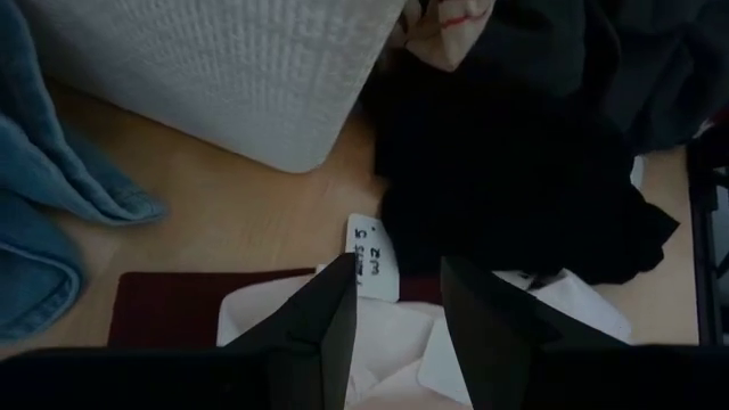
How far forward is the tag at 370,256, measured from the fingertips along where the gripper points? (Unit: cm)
Approximately 10 centimeters
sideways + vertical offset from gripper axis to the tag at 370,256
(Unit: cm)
Left by 1 centimeter / down by 5 centimeters
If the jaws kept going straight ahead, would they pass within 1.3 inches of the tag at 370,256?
No
